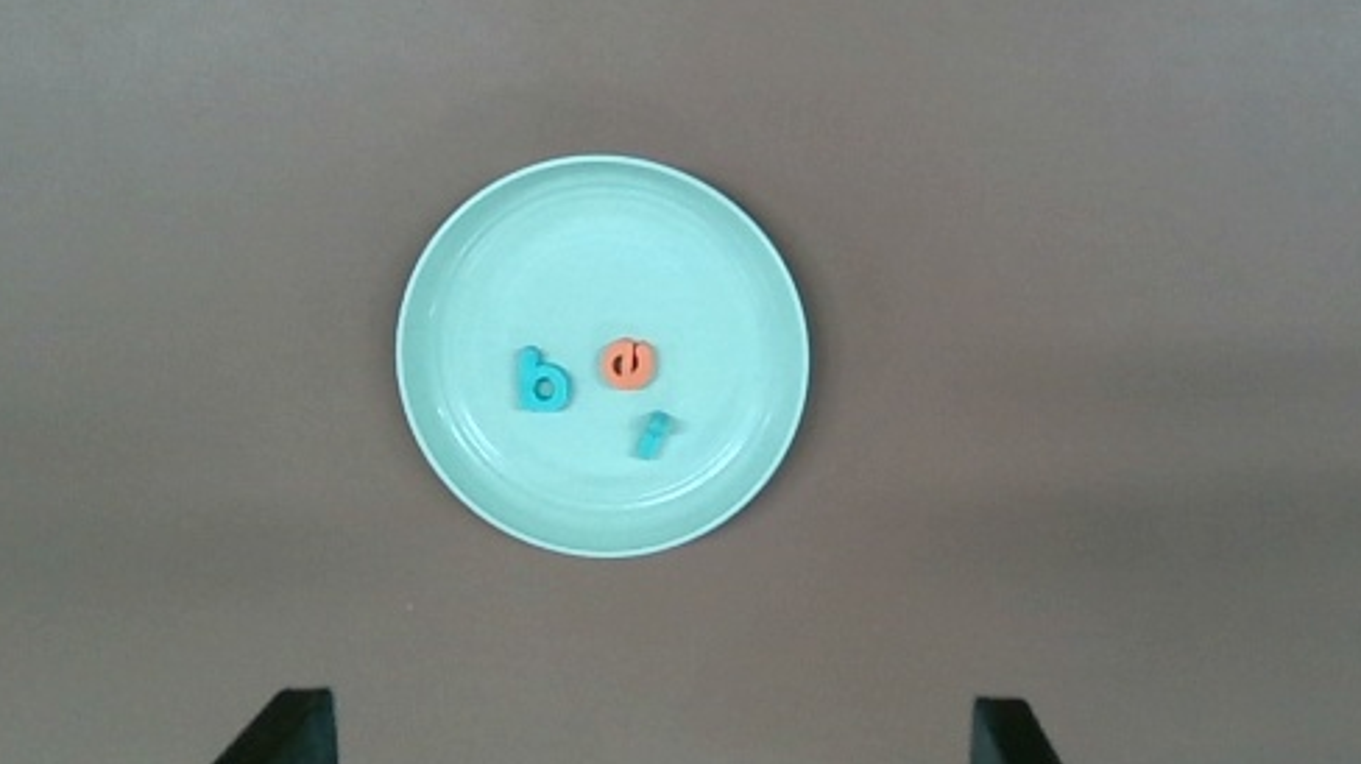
Any idea how wide the blue plate is in inches? Digits only.
Answer: 7.8
